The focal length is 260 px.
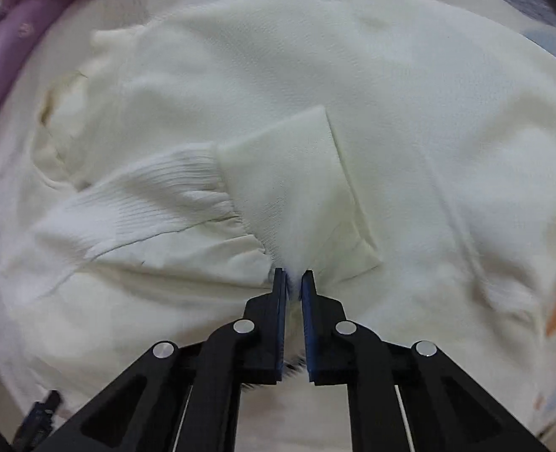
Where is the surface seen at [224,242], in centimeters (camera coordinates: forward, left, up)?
(12.7, 2.7, -0.8)

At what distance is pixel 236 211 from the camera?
0.428ft

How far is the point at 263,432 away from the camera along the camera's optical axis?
6.66 inches

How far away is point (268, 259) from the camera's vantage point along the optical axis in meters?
0.13

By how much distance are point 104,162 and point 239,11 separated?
16.5 centimetres

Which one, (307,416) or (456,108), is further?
(307,416)

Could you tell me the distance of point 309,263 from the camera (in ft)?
0.42

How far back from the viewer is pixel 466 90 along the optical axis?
12.6 centimetres

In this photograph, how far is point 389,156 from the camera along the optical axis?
142mm

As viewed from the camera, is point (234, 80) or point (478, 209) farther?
point (234, 80)

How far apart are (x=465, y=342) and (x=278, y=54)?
25.6 cm

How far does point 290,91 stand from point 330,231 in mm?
96

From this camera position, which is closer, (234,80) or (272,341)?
(272,341)

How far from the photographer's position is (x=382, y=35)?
144 millimetres

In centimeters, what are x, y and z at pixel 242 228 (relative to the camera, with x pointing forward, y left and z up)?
(13.0, 1.8, -0.1)

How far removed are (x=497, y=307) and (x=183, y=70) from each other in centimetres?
30.1

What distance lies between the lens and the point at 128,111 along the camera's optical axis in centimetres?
16.6
